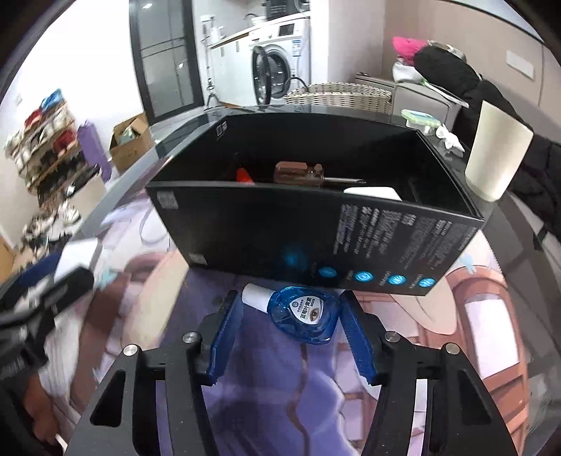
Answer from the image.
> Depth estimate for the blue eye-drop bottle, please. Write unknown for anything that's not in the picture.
About 4.2 inches
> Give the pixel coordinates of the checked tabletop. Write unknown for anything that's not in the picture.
unknown
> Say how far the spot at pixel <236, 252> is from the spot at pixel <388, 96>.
About 35.3 inches
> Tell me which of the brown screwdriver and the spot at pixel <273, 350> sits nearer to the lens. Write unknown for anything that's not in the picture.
The spot at pixel <273, 350>
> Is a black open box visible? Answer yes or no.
Yes
